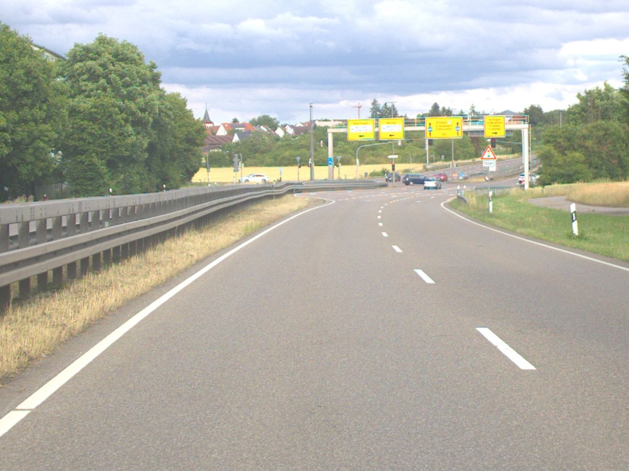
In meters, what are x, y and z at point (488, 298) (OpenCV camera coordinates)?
(2.23, 0.80, 22.51)

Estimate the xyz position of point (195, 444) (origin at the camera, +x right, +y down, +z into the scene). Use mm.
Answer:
(-684, 1190, 10091)

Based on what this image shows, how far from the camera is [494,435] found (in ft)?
34.5

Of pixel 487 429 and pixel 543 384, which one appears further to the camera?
pixel 543 384

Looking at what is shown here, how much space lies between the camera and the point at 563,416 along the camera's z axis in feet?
37.0

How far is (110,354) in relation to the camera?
49.7 ft

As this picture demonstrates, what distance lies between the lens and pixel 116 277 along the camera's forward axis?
23.8m

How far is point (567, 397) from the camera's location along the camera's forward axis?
40.4ft

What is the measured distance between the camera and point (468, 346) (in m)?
15.9

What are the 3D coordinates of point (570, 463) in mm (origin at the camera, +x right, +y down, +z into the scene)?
(1379, 1219, 9454)

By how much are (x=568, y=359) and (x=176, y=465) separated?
6245mm

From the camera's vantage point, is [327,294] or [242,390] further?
[327,294]

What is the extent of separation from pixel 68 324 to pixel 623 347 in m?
5.21

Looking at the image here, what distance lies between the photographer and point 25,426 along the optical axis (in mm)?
10739

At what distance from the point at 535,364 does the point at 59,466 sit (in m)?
5.93

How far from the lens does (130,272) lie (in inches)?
998

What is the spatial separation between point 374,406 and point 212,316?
7.52 m

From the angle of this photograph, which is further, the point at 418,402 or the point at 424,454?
the point at 418,402

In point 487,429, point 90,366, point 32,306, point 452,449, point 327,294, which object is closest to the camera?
point 452,449

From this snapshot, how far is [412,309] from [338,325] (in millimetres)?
2257

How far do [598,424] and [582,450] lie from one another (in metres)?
1.08

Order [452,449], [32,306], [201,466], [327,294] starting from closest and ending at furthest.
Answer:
[201,466]
[452,449]
[32,306]
[327,294]

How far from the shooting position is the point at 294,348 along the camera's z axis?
51.5 feet
